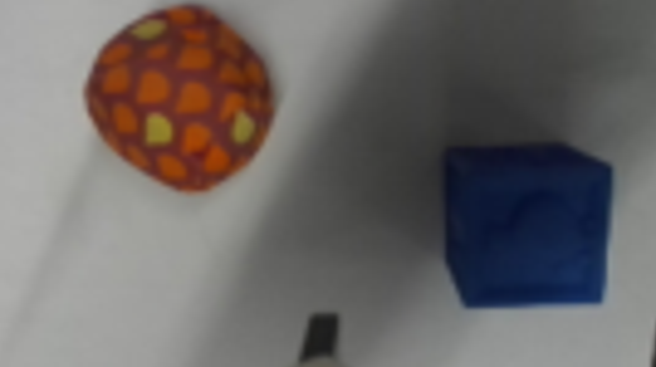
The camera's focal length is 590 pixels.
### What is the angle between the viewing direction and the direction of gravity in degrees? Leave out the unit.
12

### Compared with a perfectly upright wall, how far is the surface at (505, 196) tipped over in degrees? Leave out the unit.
86

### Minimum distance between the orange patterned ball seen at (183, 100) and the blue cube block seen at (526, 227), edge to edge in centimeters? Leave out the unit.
7.2

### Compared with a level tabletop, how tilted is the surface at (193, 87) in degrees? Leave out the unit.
18

